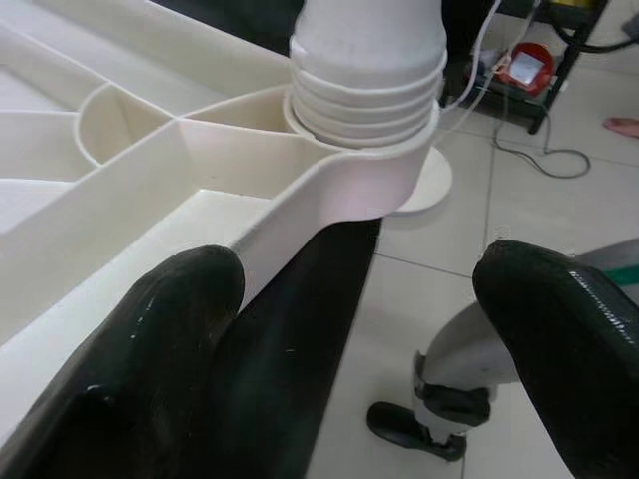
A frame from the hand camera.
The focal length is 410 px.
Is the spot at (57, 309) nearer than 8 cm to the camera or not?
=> No
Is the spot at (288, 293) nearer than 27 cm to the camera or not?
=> Yes
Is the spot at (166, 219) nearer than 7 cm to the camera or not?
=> No
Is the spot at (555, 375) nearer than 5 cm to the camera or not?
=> No
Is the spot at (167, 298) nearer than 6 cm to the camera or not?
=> No
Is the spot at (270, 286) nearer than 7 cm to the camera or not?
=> No
